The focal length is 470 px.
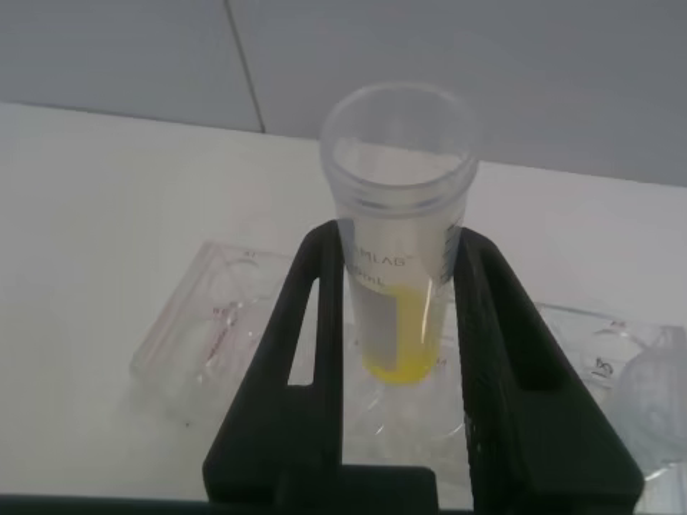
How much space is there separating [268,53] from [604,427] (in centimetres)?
36.3

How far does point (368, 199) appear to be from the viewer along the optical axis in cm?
10.6

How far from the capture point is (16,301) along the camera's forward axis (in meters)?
0.346

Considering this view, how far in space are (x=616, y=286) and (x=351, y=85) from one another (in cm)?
24.1

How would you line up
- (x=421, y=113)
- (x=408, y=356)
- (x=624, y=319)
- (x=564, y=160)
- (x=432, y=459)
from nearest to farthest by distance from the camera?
(x=421, y=113) → (x=408, y=356) → (x=432, y=459) → (x=624, y=319) → (x=564, y=160)

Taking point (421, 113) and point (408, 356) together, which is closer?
point (421, 113)

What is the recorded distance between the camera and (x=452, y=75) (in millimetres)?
332

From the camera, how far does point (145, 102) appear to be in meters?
0.445

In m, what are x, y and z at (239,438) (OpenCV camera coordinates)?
(-0.016, 0.027, 0.070)

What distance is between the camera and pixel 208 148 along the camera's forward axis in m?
0.434

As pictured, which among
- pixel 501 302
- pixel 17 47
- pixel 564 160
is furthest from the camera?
pixel 17 47

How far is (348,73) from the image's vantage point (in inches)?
14.08

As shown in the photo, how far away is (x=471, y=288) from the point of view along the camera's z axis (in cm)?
10.6

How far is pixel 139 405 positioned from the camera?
0.928ft

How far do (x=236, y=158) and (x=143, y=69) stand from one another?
0.366 feet

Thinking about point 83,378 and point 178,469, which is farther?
point 83,378

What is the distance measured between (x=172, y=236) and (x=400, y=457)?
0.788ft

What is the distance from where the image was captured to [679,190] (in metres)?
0.340

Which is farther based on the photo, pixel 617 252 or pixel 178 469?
pixel 617 252

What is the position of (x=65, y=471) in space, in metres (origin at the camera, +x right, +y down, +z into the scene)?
(-0.156, 0.120, 0.263)

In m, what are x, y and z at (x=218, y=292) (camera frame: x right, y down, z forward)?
(-0.088, 0.025, 0.331)

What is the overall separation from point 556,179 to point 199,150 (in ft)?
1.021

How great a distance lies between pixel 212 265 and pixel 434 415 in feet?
0.635
